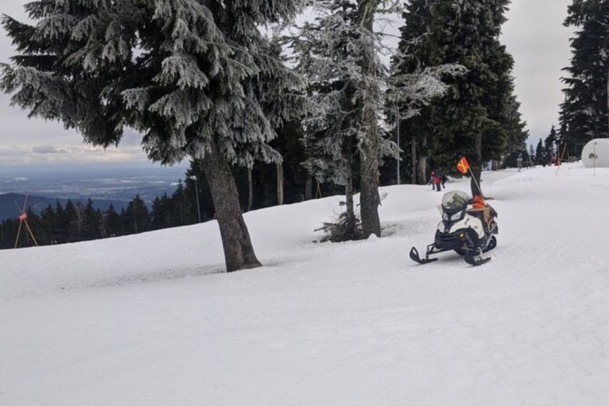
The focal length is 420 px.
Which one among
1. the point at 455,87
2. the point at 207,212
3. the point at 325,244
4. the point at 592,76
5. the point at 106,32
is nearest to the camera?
the point at 106,32

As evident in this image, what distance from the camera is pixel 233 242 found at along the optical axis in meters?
10.5

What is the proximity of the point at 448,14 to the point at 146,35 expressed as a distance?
1640 cm

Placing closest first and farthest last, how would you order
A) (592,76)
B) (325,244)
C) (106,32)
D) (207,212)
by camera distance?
(106,32)
(325,244)
(592,76)
(207,212)

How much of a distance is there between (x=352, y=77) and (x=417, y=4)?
2515cm

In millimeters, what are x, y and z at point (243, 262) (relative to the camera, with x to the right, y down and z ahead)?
(-1543, 1527, 10570)

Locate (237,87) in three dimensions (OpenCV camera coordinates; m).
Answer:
(-1.42, -2.46, 8.80)

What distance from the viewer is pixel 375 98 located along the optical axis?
12.8 m

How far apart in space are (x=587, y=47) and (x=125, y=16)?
34.9 meters

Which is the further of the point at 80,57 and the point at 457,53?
the point at 457,53

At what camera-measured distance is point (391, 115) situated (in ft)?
48.2

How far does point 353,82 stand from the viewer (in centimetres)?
1288

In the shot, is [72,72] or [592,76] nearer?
[72,72]

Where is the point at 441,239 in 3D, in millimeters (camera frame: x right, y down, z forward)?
(2696, 716, 8148)

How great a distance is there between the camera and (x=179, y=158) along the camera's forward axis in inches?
391

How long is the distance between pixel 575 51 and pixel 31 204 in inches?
3266

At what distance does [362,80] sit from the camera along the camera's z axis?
12.4 m

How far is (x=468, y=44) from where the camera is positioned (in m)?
20.3

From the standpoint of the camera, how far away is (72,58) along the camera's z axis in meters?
8.59

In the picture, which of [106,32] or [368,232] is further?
[368,232]

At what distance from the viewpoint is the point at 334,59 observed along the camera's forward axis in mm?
13844

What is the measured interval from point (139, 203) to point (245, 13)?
6406cm

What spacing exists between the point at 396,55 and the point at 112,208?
65.6 m
